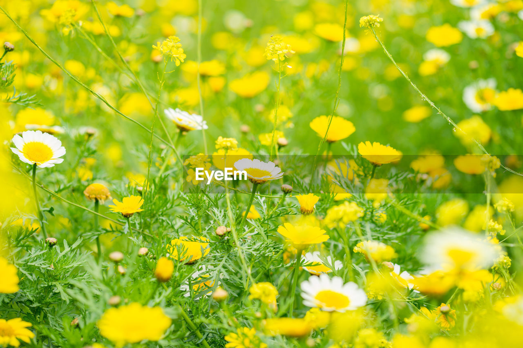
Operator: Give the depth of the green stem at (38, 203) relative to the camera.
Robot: About 55.1 centimeters from the camera.
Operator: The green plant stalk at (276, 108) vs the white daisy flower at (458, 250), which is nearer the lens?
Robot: The nearer one is the white daisy flower.
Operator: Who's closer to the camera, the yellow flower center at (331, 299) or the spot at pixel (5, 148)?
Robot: I'd say the yellow flower center at (331, 299).
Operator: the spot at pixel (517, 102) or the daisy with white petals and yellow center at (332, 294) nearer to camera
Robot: Looks like the daisy with white petals and yellow center at (332, 294).
